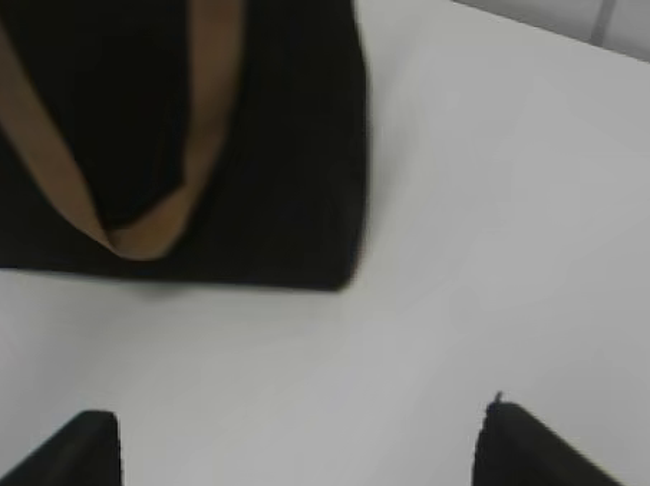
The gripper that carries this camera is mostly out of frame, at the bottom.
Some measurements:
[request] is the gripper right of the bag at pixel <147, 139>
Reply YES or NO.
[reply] YES.
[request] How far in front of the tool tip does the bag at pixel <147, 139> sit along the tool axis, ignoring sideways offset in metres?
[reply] 0.269 meters.
